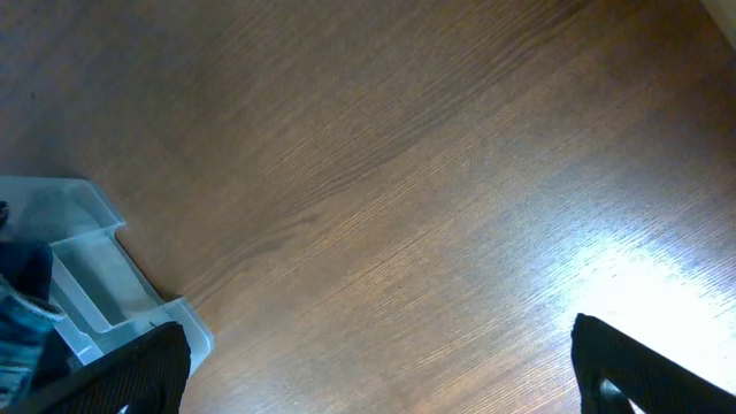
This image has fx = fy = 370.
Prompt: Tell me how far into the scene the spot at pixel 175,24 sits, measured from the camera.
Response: 37.4 cm.

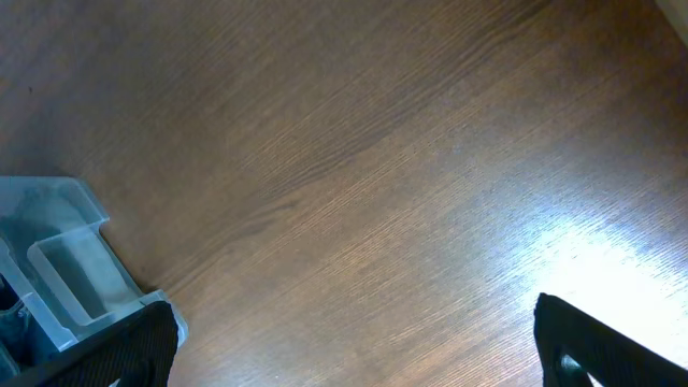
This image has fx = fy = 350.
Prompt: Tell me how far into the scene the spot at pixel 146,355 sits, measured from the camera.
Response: 8.2 cm.

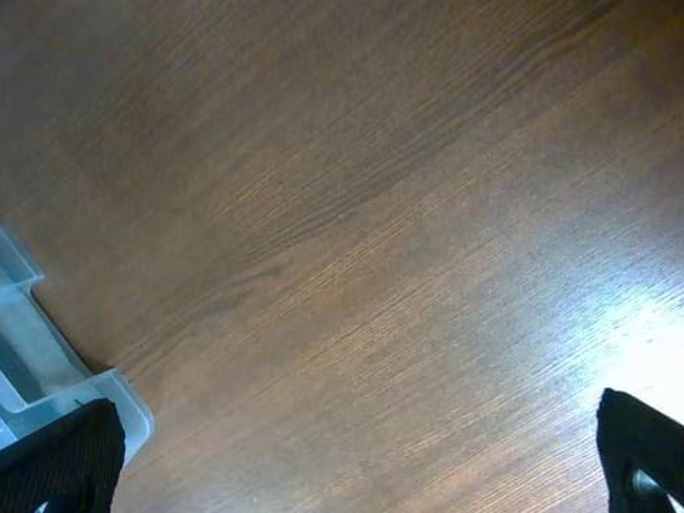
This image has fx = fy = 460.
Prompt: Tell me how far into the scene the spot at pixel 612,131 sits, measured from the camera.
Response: 33.1 cm.

